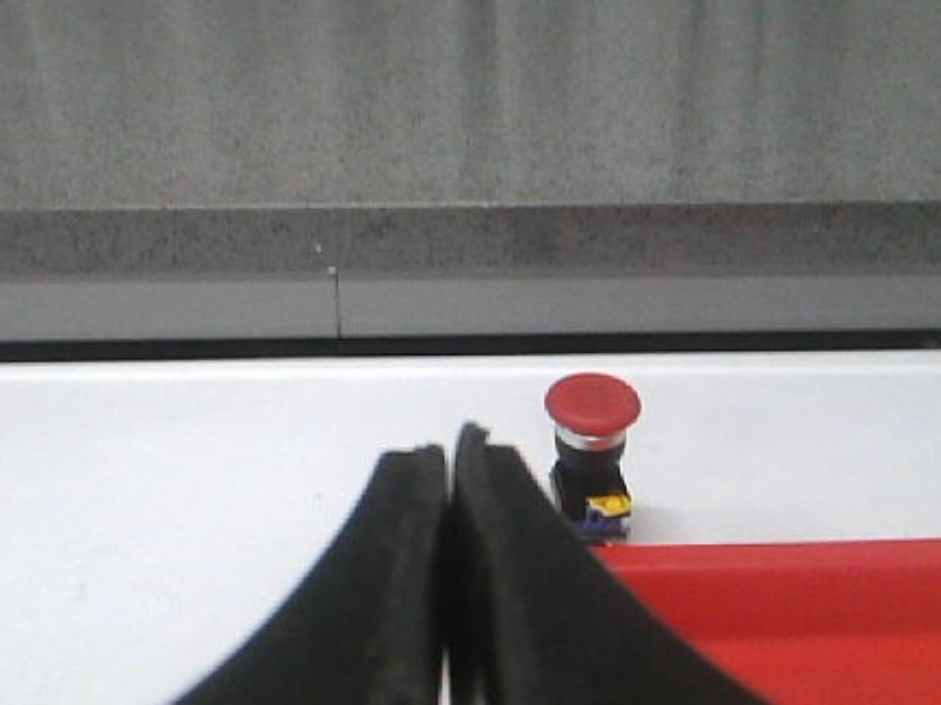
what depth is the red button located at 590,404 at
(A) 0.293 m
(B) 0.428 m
B
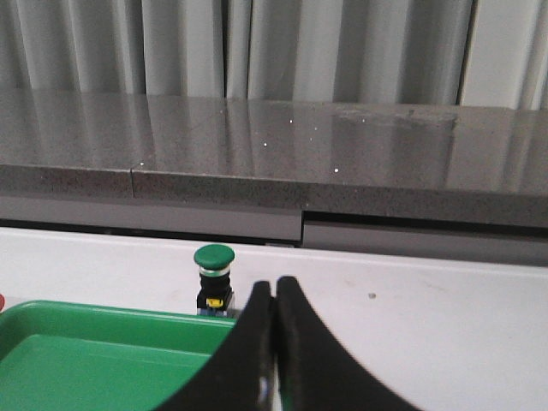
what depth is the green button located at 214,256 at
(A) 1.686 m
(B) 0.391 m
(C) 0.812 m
B
